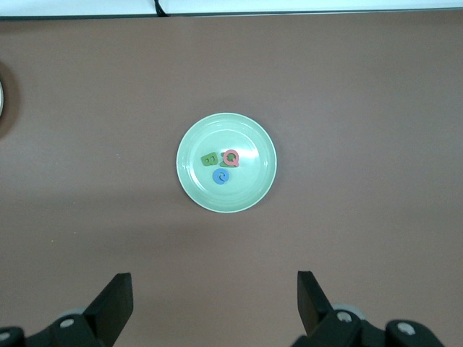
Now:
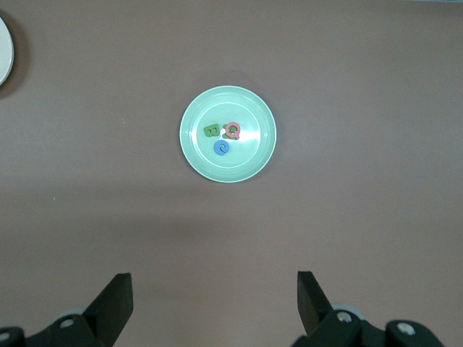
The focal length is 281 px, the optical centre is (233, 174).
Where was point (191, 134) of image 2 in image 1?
[188, 167]
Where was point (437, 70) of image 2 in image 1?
[437, 80]
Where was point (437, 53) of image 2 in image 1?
[436, 63]
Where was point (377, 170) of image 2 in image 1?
[384, 188]
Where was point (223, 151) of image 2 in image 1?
[223, 180]
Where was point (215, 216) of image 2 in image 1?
[219, 247]
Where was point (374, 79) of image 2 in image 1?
[373, 94]
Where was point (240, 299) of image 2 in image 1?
[252, 333]
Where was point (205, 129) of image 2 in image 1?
[202, 158]
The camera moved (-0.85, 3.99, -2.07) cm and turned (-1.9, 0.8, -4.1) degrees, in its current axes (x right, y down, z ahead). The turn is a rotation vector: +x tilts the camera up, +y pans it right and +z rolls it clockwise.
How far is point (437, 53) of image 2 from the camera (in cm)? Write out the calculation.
Match in image 1: (436, 63)
Lens distortion: small
With the camera's turn undone = (436, 63) rotated by (1.9, -0.8, 4.1) degrees = (440, 68)
Parallax in y = 68 - 53 = 15 px
Pixels from centre = 68 - 174 = -106 px
Depth = (focal length * move down - pixels from centre * move ahead) / parallax = (281 * 3.99 - (-106) * (-2.07)) / 15 = (1121.19 - 219.42) / 15 = 901.77 / 15 = 60.1 cm
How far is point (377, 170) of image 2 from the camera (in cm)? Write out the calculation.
Match in image 1: (384, 188)
Lens distortion: small
With the camera's turn undone = (384, 188) rotated by (1.9, -0.8, 4.1) degrees = (378, 189)
Parallax in y = 189 - 170 = 19 px
Pixels from centre = 189 - 174 = 15 px
Depth = (focal length * move down - pixels from centre * move ahead) / parallax = (281 * 3.99 - 15 * (-2.07)) / 19 = (1121.19 - (-31.05)) / 19 = 1152.24 / 19 = 60.6 cm
